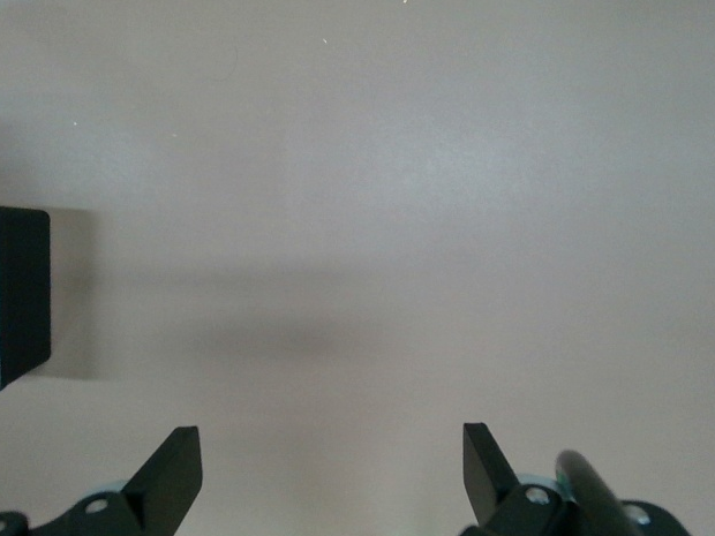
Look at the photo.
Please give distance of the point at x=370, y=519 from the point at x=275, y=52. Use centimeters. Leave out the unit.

68.8

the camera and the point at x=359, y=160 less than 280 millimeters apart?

no

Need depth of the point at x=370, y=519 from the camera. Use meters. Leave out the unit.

0.675

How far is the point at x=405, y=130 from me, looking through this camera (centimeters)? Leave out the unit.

59.8

